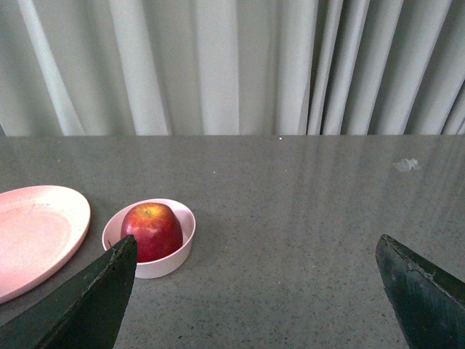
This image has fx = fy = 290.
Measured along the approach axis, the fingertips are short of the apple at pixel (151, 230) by 19.2 centimeters.
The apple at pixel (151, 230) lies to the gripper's left.
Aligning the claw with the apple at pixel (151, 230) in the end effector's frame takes 10.6 centimeters to the left and 15.7 centimeters down.
